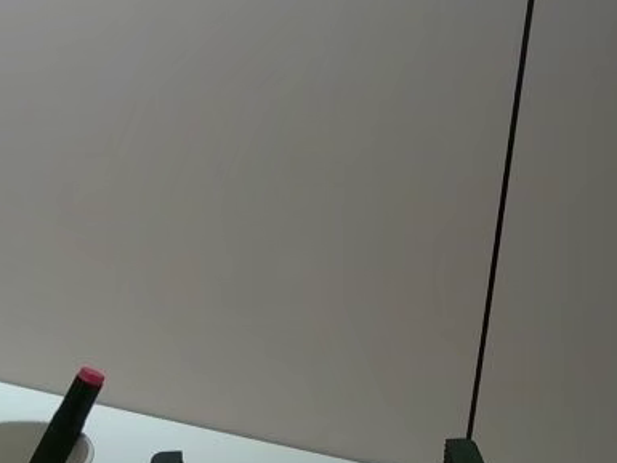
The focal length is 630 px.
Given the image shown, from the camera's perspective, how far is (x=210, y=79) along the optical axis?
0.56 meters

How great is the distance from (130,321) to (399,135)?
317 millimetres

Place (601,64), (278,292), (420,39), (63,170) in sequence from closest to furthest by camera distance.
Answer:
(601,64) < (420,39) < (278,292) < (63,170)

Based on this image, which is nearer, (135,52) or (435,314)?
(435,314)

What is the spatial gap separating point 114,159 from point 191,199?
86 millimetres

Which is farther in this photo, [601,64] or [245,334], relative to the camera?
[245,334]

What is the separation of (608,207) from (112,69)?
0.43m

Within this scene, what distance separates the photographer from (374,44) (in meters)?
0.51

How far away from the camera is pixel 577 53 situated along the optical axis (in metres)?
0.46

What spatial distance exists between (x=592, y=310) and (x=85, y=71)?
0.48 metres

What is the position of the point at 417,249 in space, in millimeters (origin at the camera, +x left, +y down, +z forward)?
(-89, 15, 520)

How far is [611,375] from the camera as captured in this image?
1.586 feet

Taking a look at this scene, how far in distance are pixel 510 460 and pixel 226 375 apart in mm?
265

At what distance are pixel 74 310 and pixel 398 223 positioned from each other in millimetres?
343

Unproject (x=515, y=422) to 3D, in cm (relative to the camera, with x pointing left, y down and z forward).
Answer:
(-17.1, 15.8, 51.3)

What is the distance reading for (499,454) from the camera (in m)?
0.52

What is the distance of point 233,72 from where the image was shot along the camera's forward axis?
54.8 cm

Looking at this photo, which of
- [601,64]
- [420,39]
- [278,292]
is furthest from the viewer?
[278,292]

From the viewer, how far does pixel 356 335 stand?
548 millimetres

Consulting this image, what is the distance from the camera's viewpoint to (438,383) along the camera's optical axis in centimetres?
52.9

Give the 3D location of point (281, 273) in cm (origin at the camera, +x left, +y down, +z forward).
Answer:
(2.4, 3.8, 56.2)

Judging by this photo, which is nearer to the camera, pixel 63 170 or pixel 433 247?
pixel 433 247

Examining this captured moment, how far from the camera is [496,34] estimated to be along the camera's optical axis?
1.574 ft
